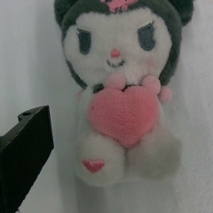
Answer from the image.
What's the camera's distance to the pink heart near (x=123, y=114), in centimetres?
Close to 7.5 cm.
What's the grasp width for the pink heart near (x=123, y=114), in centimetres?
It measures about 2.6 cm.
